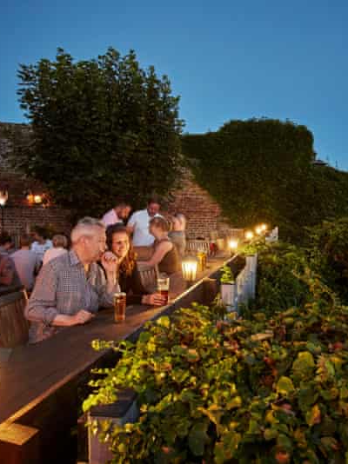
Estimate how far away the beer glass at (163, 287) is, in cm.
318.0
